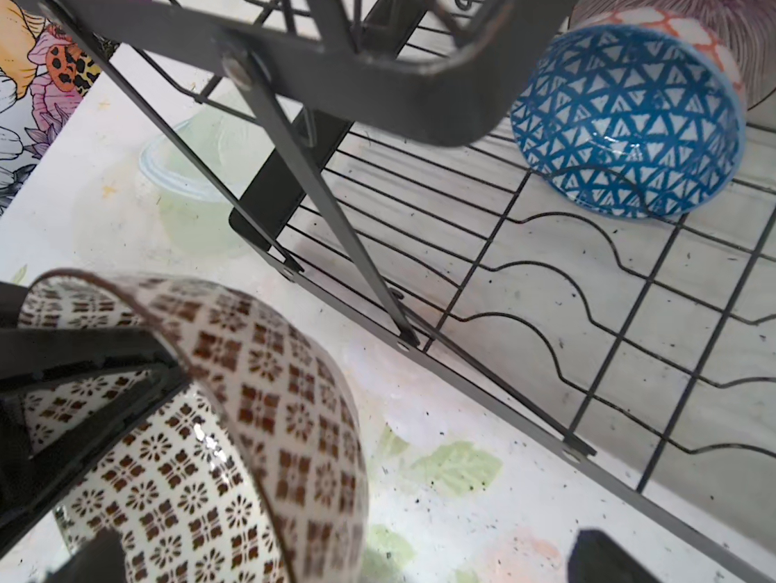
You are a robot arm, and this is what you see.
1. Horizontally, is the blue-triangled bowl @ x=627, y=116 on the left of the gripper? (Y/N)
N.
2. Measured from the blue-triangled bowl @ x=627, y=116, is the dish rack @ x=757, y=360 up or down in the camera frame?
down
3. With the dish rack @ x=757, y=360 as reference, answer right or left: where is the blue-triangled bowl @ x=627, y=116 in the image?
left
